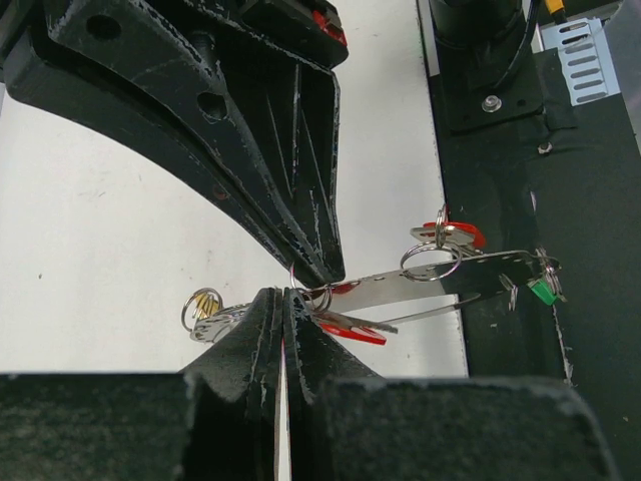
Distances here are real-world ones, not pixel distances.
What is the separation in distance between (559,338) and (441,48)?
0.249 metres

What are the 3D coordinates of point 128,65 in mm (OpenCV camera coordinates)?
(-50, -46, 110)

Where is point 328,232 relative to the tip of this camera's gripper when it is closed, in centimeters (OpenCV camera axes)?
(1.5, -2.3, 1.5)

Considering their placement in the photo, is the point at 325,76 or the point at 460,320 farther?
the point at 460,320

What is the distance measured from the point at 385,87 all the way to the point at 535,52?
121 millimetres

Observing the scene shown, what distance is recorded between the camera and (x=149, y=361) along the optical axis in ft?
1.475

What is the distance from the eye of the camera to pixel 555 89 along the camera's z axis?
339 millimetres

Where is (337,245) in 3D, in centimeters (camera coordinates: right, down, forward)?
(0.6, 0.2, 16.7)

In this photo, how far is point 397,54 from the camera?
0.405 meters

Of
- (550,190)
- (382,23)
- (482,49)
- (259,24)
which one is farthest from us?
(382,23)

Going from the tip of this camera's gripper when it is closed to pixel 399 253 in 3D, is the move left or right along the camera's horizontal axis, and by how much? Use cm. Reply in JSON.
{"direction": "right", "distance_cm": 7.7}

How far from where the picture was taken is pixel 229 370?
0.077 m

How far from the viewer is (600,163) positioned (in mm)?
317

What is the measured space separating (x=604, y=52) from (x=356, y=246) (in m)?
0.233

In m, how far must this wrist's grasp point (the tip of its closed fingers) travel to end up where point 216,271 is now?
0.304

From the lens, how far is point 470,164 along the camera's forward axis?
35.4cm

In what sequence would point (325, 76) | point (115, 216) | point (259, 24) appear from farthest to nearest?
point (115, 216), point (325, 76), point (259, 24)

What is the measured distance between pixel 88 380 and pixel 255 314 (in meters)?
0.081

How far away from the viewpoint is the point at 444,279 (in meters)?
0.184

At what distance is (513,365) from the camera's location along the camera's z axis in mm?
310

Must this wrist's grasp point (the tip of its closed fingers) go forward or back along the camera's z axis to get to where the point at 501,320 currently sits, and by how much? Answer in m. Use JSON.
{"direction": "forward", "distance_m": 0.171}

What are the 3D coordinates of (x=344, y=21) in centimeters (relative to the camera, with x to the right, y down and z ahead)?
(2.3, -21.8, 43.7)

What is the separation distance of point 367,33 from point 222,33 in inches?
13.14

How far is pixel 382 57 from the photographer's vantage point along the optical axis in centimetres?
41.1

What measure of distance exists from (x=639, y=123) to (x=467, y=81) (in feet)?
0.402

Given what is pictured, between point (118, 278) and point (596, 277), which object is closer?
point (596, 277)

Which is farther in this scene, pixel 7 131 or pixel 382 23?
pixel 7 131
